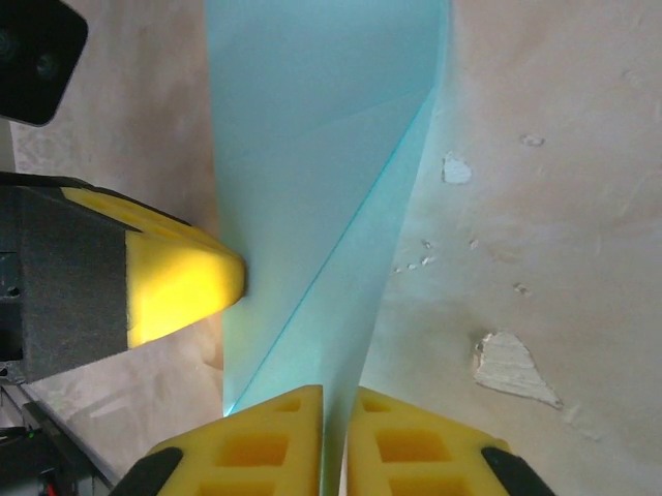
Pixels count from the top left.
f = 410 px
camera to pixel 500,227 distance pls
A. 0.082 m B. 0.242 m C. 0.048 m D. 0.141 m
A.
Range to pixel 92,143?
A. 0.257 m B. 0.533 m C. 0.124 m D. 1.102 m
A.
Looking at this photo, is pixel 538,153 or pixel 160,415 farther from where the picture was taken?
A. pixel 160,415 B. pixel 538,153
A.
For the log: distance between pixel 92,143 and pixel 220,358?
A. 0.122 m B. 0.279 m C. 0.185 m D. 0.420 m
C.
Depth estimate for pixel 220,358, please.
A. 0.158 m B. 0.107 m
A.
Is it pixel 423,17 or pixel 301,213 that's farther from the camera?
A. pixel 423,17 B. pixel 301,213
B.
